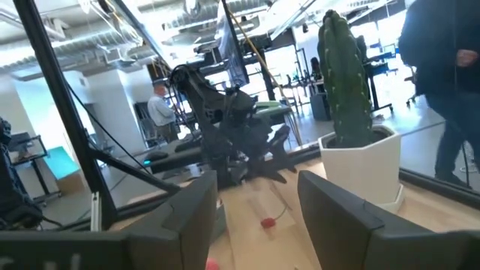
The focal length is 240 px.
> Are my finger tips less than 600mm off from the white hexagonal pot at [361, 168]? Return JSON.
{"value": true}
